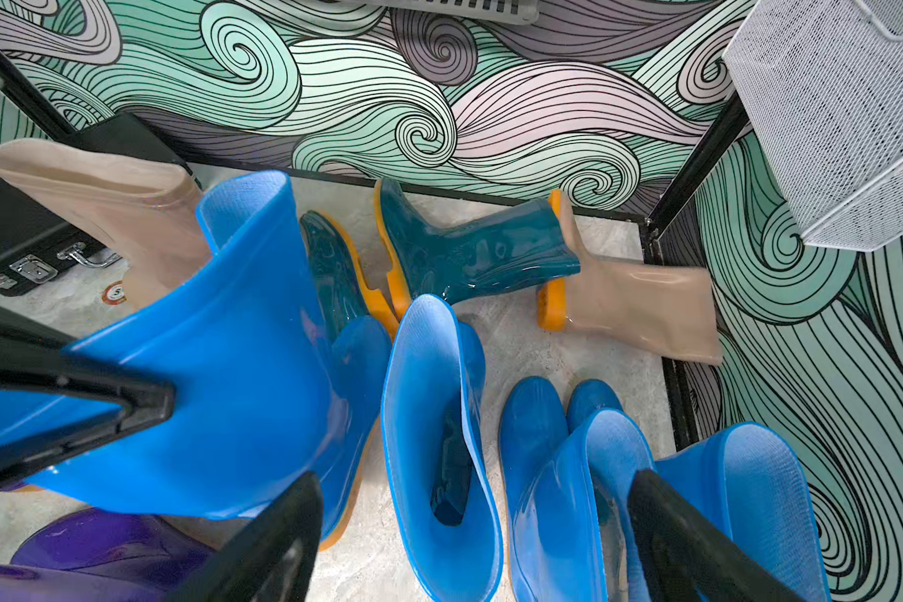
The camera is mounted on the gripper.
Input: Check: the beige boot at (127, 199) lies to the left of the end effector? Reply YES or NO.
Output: YES
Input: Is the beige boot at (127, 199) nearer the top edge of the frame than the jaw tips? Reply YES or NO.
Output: YES
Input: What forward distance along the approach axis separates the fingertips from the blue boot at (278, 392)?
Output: 3.3 inches
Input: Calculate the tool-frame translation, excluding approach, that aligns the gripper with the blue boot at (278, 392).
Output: 4.3 inches to the left / 1.6 inches down
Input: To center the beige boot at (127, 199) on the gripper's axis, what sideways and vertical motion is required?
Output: 11.5 inches to the left / 1.2 inches up
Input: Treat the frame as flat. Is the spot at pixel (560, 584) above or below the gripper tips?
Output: below
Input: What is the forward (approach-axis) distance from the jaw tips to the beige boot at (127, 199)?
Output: 8.9 inches
